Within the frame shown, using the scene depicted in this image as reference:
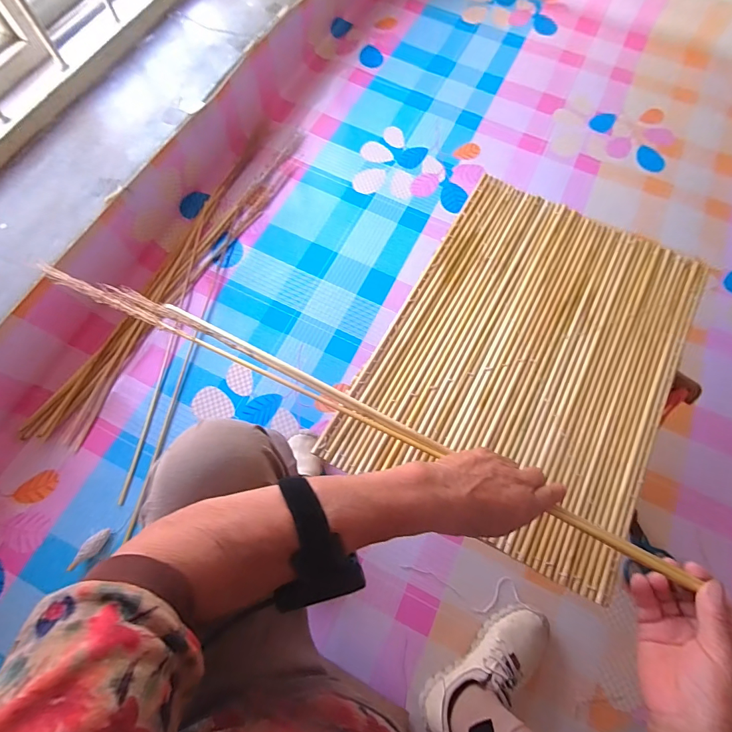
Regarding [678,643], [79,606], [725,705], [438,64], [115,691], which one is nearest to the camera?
[115,691]

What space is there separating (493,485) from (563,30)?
1.348m

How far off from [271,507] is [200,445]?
0.085 meters

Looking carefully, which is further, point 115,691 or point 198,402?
point 198,402

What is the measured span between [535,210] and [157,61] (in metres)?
0.885

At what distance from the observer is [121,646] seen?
180mm

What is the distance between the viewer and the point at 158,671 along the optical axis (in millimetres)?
185

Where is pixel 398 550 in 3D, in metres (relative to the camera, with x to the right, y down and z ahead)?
(0.057, 0.321, 0.663)

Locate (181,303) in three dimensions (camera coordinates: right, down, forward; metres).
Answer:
(-0.384, -0.129, 0.796)

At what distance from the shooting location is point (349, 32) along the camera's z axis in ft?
3.428

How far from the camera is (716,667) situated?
0.913ft

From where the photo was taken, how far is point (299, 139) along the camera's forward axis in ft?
3.031

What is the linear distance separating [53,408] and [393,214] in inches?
31.36

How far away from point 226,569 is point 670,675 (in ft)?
1.135

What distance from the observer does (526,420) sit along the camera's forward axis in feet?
1.539

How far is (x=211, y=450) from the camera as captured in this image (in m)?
0.303

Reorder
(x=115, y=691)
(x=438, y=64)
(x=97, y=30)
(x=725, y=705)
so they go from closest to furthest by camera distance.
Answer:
(x=115, y=691) < (x=725, y=705) < (x=97, y=30) < (x=438, y=64)

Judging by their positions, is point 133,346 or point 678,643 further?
point 133,346

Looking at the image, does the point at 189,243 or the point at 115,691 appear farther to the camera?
the point at 189,243

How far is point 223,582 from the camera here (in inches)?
9.38

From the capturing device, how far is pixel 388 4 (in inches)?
42.17

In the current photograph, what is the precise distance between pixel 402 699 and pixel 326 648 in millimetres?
135

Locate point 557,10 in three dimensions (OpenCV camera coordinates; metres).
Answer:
(0.545, -1.011, 1.085)
